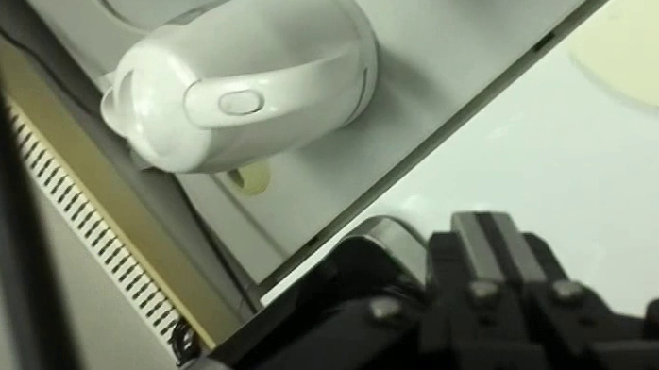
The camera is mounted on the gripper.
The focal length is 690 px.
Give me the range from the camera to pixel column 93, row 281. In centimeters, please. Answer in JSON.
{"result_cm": 80.4}
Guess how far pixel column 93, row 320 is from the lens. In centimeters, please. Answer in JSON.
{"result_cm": 77.7}
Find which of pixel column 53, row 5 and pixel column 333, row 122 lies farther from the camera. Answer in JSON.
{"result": "pixel column 53, row 5"}
